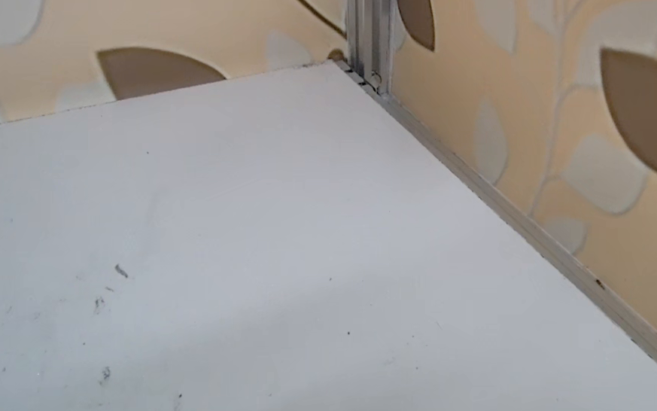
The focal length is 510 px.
The distance from the camera to the surface at 126,13 is 46.4cm.
Of the surface at 373,68 and the surface at 153,203, the lower depth value goes to the surface at 153,203.
In this image, the depth of the surface at 469,285 is roughly 28.2cm.
Relative to the camera, the surface at 111,37 sits at a depth of 46.8cm.
The front-to-back separation from the surface at 629,190 back to the surface at 16,137 is 11.9cm.
The surface at 629,190 and the surface at 153,203 are 31.1cm apart.
